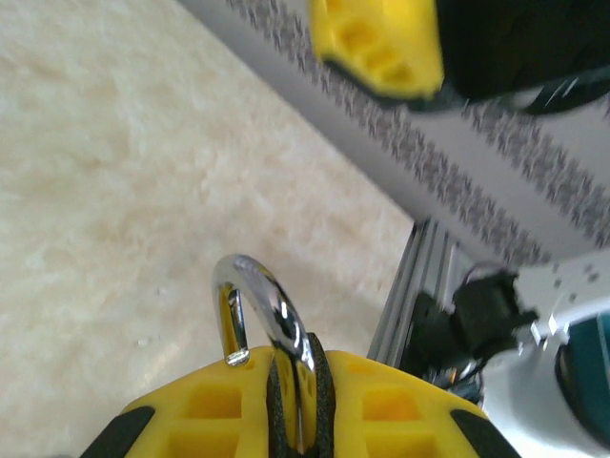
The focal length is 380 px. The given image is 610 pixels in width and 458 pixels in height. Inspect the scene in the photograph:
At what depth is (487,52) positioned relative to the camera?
12.3cm

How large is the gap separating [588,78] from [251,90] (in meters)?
0.580

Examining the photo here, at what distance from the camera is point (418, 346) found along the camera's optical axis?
18.47 inches

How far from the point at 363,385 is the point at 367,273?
1.522 ft

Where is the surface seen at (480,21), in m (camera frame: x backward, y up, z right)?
(-0.122, 0.070, 0.060)

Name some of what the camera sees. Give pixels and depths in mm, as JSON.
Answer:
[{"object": "key", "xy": [259, 303], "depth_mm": 75}]

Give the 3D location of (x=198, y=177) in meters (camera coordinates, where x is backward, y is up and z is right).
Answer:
(-0.449, 0.065, -0.120)

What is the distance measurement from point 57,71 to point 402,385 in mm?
498

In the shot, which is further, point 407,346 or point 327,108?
point 327,108

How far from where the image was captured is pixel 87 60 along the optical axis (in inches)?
17.86

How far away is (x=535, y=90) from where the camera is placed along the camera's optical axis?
0.117m

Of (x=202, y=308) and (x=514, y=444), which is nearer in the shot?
(x=202, y=308)

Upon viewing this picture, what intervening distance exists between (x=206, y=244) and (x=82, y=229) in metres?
0.117

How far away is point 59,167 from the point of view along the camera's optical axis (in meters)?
0.354

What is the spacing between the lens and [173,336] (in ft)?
1.064

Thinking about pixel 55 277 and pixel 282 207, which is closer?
pixel 55 277

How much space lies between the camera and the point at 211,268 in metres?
0.385

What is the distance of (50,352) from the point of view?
267 mm
